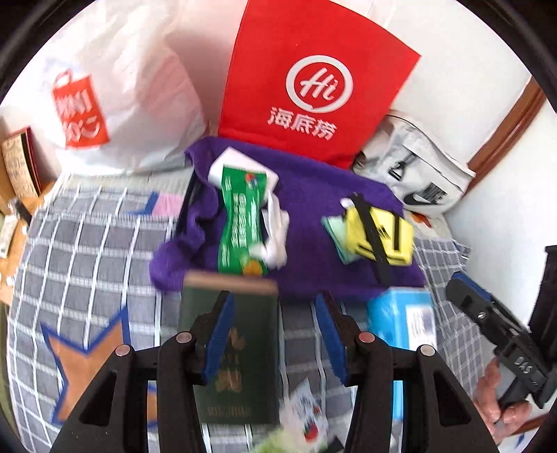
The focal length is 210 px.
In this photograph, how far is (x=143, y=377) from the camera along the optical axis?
0.061m

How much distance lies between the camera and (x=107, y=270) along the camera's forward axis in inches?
7.14

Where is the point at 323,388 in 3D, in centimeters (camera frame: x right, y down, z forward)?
(5.4, 16.2, 19.4)

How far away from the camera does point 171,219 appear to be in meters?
0.235

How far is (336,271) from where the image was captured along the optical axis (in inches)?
10.52

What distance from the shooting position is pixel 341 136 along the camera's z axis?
28.3cm

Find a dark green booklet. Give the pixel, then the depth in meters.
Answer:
[236,352], 0.138 meters

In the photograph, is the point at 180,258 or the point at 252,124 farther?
the point at 252,124

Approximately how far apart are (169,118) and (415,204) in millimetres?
466

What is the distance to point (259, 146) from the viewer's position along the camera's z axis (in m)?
0.291

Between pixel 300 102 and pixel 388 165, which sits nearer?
pixel 300 102

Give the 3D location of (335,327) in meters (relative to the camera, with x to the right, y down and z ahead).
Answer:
(0.026, 0.036, 0.084)

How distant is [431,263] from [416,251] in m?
0.060

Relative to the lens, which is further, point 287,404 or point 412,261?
point 412,261

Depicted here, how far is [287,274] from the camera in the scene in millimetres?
244

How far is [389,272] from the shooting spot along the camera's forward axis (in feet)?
0.819

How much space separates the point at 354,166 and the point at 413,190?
5.17 inches
